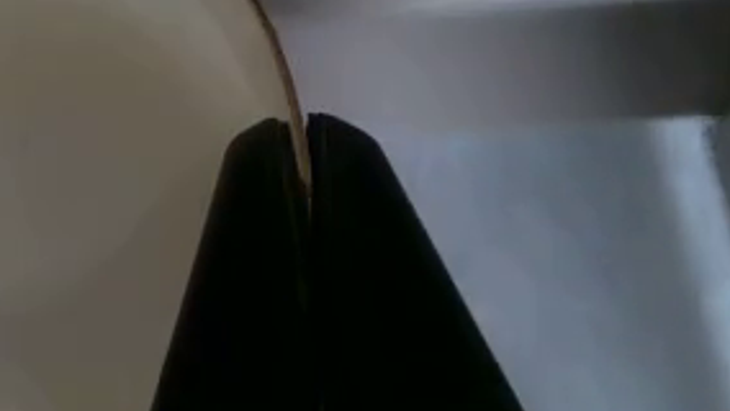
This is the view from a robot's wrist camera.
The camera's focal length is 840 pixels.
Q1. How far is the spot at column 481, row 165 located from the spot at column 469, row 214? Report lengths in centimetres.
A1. 4.3 cm.

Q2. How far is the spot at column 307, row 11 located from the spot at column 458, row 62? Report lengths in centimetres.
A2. 25.3 cm.

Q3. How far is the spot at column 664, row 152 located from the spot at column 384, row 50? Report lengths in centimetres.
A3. 31.1 cm.

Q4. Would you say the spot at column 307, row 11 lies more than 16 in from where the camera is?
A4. No.

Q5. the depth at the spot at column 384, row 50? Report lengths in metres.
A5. 0.512 m.

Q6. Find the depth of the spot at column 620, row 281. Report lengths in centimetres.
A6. 72.7 cm.

